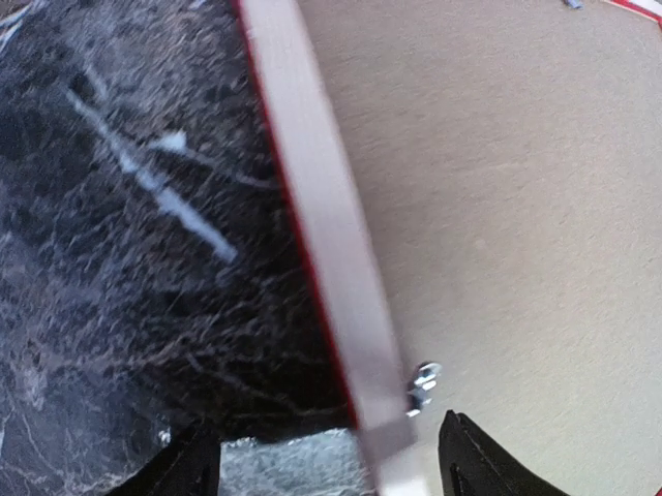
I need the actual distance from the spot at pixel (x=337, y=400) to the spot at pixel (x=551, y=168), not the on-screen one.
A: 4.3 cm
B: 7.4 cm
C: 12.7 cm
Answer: C
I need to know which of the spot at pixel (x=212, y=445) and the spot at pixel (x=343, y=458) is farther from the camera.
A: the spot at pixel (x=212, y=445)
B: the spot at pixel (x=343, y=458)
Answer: B
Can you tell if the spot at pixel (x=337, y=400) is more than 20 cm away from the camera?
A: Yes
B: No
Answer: B
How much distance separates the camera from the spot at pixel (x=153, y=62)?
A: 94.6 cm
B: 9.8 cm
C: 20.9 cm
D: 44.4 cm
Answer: B
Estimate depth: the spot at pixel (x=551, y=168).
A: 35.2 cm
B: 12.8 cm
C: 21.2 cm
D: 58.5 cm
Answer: B
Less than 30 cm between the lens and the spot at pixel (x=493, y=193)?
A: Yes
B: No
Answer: A
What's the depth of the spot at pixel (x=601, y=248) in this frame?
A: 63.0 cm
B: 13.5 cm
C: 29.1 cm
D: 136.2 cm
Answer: B
